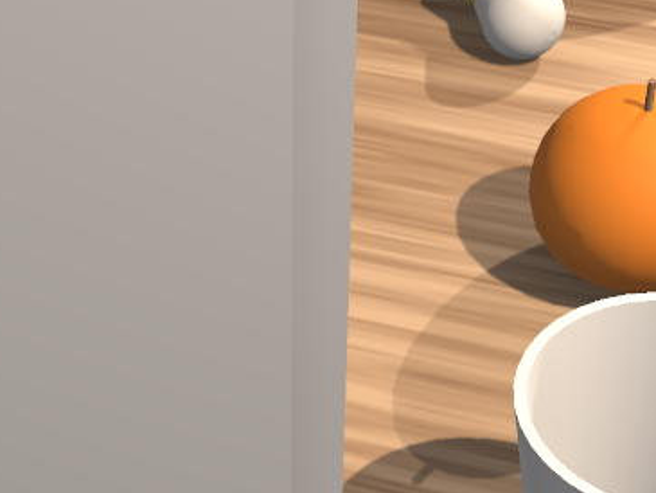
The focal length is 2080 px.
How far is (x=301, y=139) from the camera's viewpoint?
0.911ft

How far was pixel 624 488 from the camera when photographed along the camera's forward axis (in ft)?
1.82

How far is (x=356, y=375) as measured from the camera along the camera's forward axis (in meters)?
0.62

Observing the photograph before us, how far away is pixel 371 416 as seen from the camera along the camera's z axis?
60.3 centimetres

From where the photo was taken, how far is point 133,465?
31.0 centimetres
